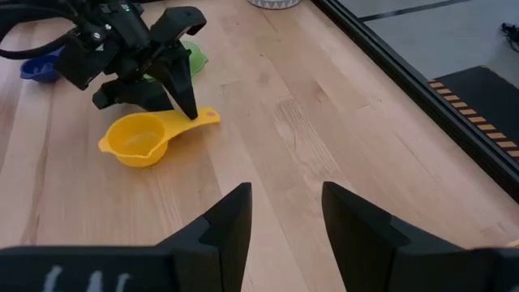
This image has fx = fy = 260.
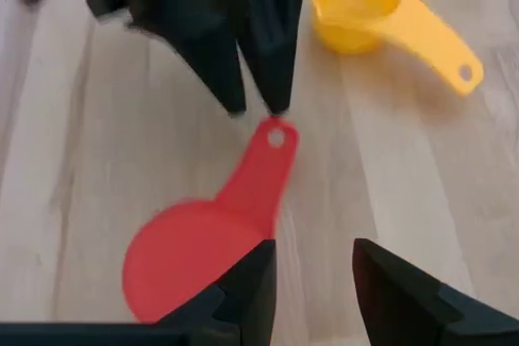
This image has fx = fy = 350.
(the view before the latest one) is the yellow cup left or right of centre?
left
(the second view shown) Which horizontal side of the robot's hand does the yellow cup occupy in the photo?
right
